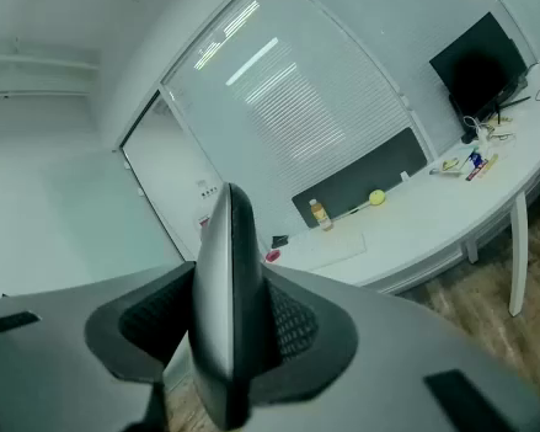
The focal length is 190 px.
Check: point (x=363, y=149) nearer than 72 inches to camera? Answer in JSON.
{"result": true}
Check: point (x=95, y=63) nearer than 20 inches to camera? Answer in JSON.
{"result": false}
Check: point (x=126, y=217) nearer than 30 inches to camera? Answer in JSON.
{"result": false}
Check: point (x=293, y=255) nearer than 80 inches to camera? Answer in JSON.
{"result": true}
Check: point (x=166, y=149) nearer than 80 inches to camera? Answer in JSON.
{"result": true}
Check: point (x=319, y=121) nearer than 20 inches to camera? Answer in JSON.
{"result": false}
